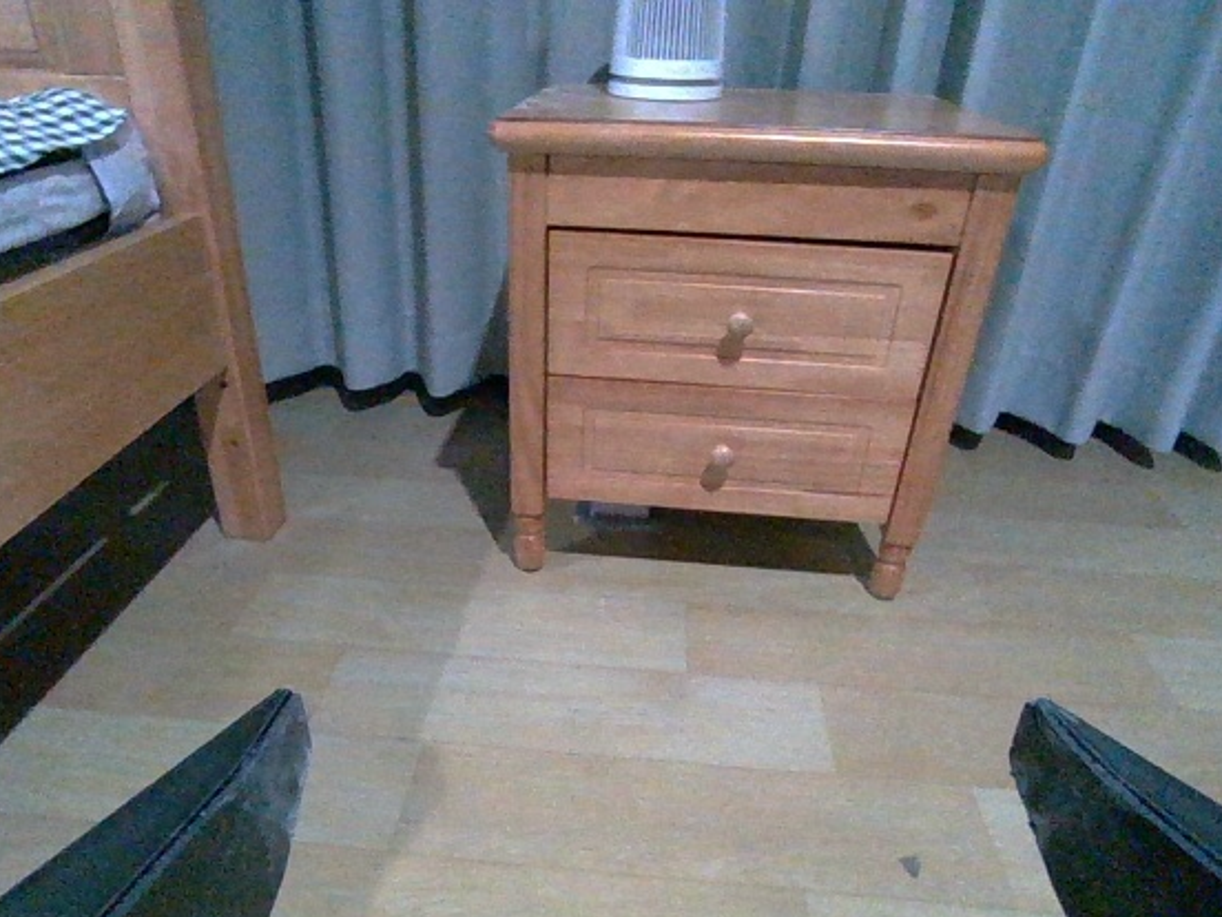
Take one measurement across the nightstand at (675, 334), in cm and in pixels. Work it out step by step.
True span ~ 43.7 cm
Opposite edges: (510, 325), (972, 351)
Apparent span = sqrt((972 - 510)**2 + (351 - 325)**2) = 463 px
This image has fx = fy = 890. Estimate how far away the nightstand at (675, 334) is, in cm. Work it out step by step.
Distance = focal length * true span / apparent span = 890 * 43.7 / 463 = 84.0 cm
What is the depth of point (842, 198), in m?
0.773
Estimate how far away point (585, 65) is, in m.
1.001
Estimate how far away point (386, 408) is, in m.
1.396
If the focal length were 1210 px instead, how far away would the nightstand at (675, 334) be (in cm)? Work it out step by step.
Distance = focal length * true span / apparent span = 1210 * 43.7 / 463 = 114.2 cm
